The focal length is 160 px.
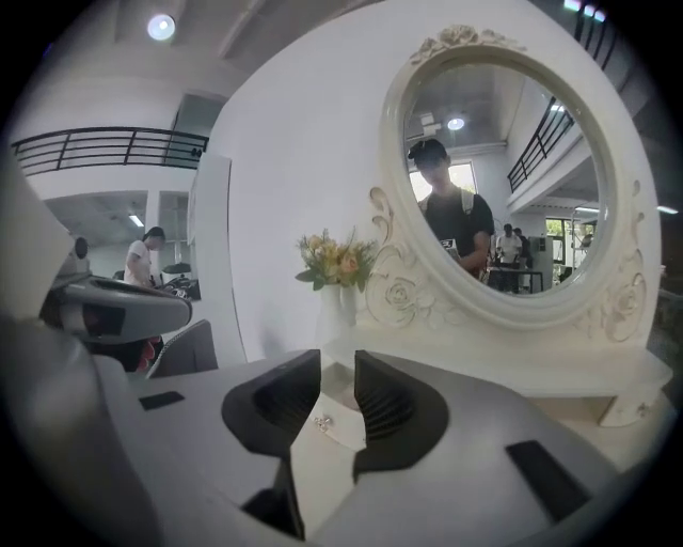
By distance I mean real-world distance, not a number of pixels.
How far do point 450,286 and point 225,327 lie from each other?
1454mm

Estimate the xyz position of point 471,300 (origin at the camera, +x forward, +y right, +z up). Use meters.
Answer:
(0.233, 0.225, -0.052)

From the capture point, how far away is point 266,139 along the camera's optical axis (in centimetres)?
63.4

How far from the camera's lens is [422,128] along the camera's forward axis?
0.256 m

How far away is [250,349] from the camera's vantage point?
3.467 feet

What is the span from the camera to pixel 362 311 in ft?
1.322

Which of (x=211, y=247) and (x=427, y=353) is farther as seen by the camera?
(x=211, y=247)

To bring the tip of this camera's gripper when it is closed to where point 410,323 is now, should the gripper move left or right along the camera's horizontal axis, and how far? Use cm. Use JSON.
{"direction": "right", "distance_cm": 15.2}

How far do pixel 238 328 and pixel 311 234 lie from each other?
1.165 m

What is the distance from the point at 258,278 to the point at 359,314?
2.004 feet

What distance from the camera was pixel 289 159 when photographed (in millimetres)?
517

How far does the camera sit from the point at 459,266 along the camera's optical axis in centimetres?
24.7

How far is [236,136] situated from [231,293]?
1310 millimetres

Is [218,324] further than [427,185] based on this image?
Yes

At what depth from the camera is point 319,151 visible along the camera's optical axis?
16.45 inches

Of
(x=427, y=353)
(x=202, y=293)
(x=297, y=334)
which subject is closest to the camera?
(x=427, y=353)

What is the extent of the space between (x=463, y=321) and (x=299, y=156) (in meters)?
0.654

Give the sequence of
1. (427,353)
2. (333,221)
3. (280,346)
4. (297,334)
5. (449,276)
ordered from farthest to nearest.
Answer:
(280,346), (297,334), (333,221), (427,353), (449,276)

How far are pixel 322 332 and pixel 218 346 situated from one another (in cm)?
122.8

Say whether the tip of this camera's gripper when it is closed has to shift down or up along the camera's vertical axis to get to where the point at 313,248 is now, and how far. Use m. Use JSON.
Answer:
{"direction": "up", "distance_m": 0.104}

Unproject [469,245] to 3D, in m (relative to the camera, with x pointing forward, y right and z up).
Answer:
(0.248, 0.235, 0.047)

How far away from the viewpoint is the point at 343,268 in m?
0.341

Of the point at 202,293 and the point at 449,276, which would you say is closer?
the point at 449,276

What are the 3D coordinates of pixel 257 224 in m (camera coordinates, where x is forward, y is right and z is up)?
(0.728, -0.411, 0.228)

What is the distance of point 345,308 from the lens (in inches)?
18.05

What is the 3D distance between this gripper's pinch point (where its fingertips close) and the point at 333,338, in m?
0.295

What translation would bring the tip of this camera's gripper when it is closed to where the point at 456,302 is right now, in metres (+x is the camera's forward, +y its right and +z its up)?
(0.148, 0.217, -0.005)
